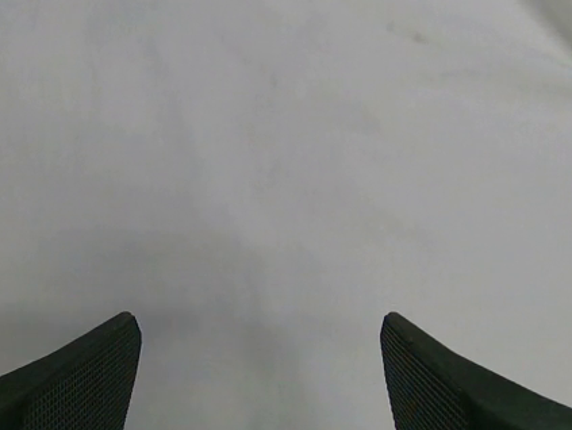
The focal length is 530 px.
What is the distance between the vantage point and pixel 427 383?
0.101 m

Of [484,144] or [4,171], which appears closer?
[4,171]

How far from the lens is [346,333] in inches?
9.38

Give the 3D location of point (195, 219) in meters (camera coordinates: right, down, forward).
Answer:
(-0.038, 0.002, 0.222)

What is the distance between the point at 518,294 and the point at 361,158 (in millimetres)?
112

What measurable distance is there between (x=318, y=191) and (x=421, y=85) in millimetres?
80

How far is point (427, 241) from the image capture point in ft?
0.852

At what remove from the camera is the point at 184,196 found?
0.727 feet

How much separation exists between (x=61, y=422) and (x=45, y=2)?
0.588ft

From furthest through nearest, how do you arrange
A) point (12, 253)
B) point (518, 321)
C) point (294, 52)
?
point (518, 321)
point (294, 52)
point (12, 253)

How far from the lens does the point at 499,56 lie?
28.9 centimetres

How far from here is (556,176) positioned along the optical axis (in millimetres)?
294

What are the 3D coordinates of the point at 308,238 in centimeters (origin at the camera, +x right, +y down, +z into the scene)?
(1.0, 1.1, 23.8)

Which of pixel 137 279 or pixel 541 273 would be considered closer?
pixel 137 279

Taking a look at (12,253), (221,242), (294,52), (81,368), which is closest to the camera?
(81,368)

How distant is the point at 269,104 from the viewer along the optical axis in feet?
0.788

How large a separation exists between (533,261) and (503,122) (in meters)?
0.076

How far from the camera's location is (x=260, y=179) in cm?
23.4

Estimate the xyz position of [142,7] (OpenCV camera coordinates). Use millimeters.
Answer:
(-60, -86, 227)

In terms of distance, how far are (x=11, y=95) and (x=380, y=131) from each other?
0.525ft

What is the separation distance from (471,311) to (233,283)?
124mm

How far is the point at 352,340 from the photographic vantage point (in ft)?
0.784

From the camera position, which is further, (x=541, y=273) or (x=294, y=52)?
(x=541, y=273)
